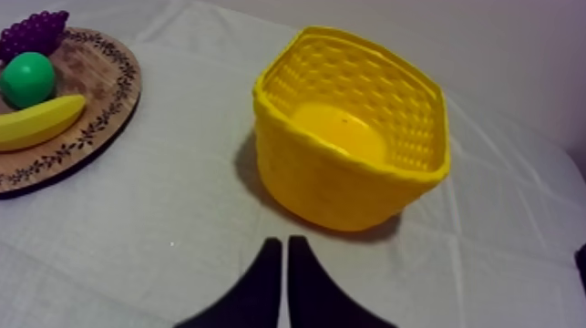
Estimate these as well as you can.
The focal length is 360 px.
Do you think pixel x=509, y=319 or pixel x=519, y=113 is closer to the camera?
Pixel x=509, y=319.

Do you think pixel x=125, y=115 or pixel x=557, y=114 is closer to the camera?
Pixel x=125, y=115.

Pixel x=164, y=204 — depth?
0.295 metres.

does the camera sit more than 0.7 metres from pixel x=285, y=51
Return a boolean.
False

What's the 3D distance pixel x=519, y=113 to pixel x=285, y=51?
0.576 metres.

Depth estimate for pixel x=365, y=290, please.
0.295 metres.

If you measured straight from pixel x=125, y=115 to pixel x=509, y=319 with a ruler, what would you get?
0.470 metres.

